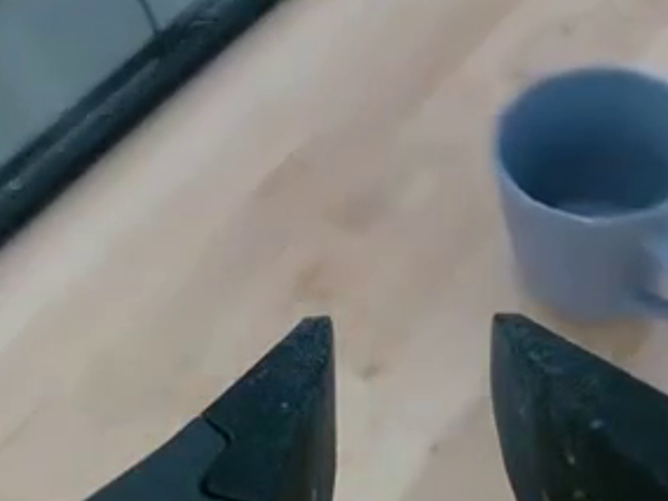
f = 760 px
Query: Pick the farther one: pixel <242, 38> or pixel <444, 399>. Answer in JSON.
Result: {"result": "pixel <242, 38>"}
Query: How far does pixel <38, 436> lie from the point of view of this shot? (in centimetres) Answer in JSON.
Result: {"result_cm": 40.8}
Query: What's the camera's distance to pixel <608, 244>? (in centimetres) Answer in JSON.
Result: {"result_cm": 30.7}
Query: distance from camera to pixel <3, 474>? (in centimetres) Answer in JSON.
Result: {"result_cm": 40.1}
